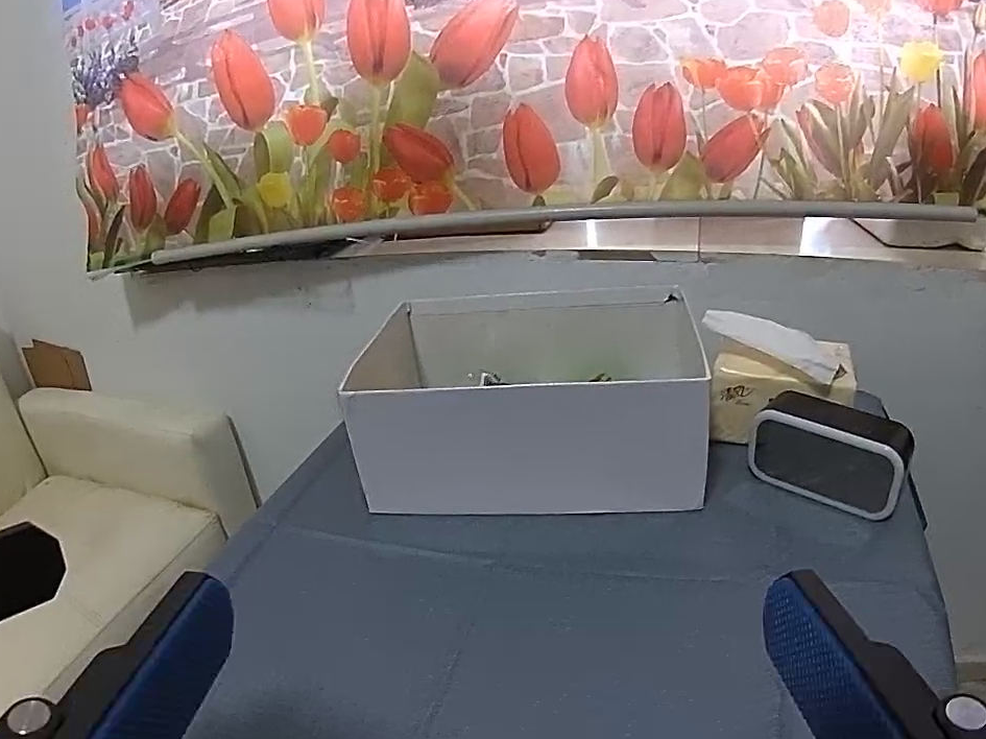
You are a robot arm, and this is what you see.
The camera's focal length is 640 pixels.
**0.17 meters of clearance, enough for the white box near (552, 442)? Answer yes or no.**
no

